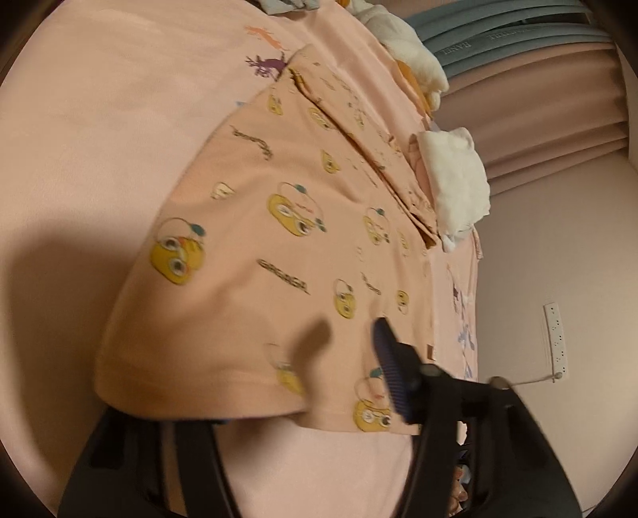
Q: Give the depth of point (138,114) relative to the camera. Give it in cm.
A: Around 7.8 cm
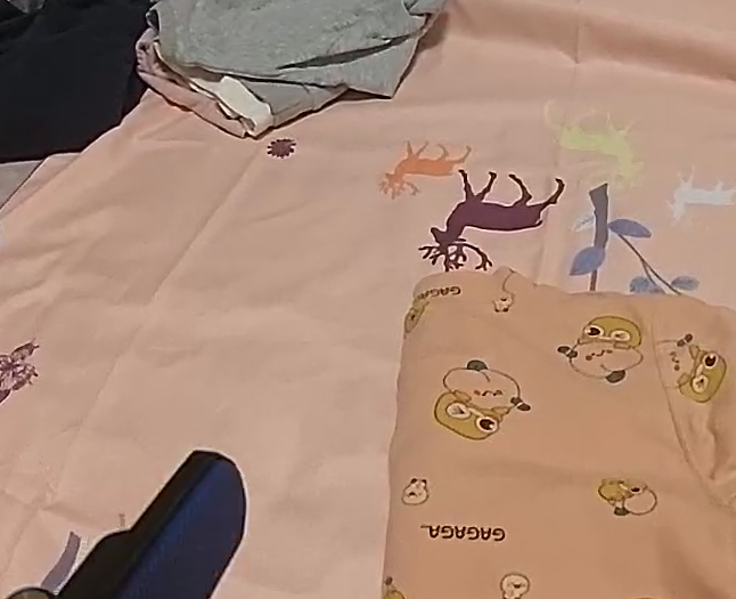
Q: Give the depth of point (8,17) relative to the camera. Give it in cm.
A: Around 59.2 cm
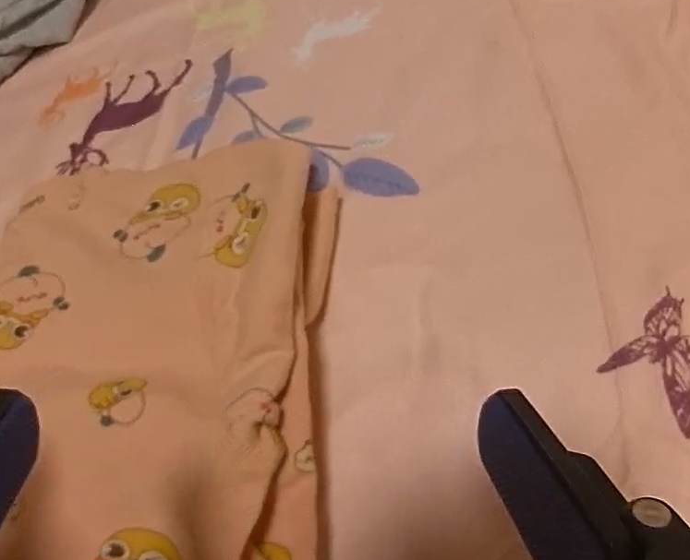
Q: Give the depth of point (374,502) relative to the camera. Give it in cm.
A: Around 18.4 cm
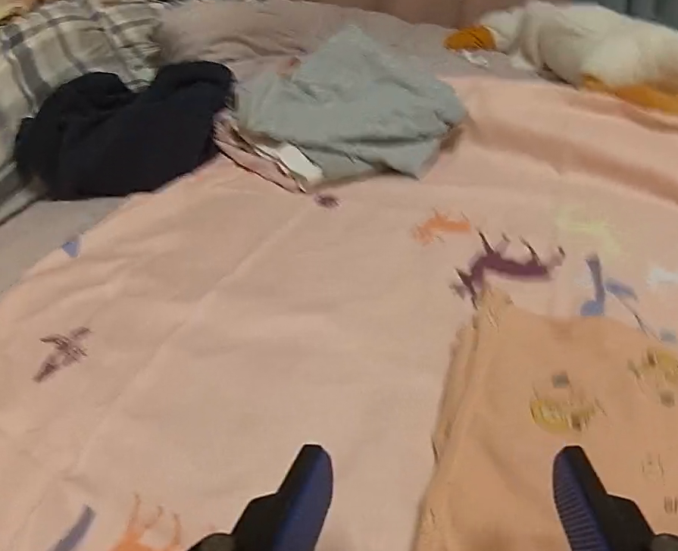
Q: Give the depth of point (463,203) relative to the camera. Give it in cm.
A: Around 44.8 cm
